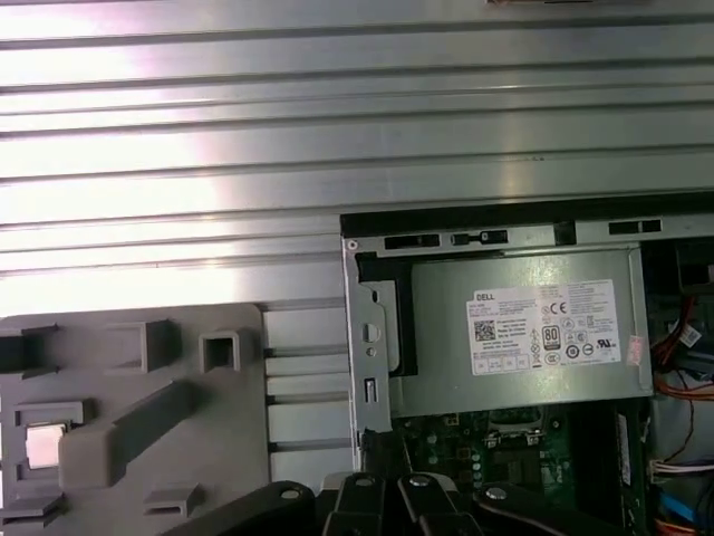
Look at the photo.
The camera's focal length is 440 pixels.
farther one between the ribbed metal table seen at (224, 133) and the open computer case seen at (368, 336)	The ribbed metal table
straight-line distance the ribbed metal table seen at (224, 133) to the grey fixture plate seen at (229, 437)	25.8 cm
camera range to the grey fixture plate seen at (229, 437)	36.5 cm
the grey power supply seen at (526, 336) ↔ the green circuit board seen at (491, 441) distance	17.3 cm
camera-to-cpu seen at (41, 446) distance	34.7 cm
